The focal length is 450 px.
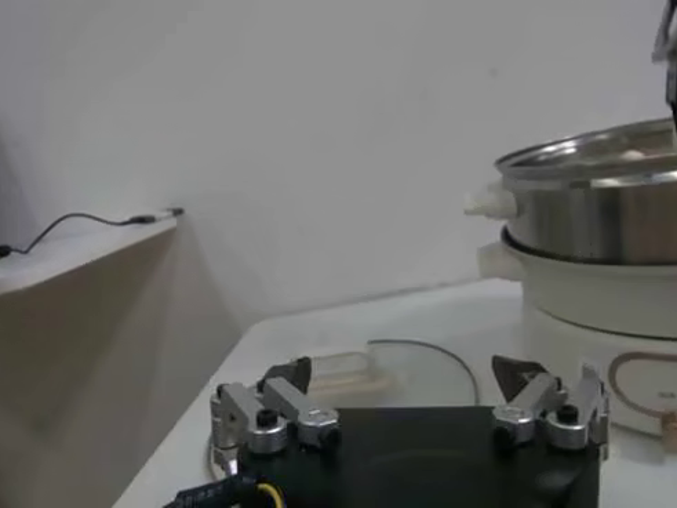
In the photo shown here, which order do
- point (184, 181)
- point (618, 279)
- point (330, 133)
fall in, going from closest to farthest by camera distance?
point (618, 279) < point (330, 133) < point (184, 181)

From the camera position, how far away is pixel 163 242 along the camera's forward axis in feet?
2.685

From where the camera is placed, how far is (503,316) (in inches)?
23.72

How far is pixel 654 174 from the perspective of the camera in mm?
263

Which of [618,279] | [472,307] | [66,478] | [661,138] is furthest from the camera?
[66,478]

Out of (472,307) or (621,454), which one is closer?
(621,454)

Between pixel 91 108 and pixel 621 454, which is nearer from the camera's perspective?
pixel 621 454

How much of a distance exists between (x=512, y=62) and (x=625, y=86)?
17.3 cm

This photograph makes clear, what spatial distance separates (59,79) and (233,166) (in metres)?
0.306

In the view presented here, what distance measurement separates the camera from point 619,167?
276 mm

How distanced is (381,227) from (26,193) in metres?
0.619

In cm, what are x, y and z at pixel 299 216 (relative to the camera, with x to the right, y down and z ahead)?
(-6.3, -6.3, 77.2)

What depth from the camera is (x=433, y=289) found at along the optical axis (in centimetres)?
76.1

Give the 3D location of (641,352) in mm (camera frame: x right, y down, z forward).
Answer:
(217, 70, 303)

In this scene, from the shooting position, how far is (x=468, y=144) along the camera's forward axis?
2.293ft

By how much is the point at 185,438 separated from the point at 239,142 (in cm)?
45.3

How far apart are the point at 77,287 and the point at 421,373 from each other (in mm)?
675

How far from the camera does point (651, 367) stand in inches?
11.79

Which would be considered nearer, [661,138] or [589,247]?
[589,247]

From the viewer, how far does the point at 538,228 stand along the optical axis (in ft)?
1.148

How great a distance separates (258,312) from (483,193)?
533 millimetres

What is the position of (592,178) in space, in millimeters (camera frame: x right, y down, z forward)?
(171, -51, 291)

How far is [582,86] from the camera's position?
64.8 cm
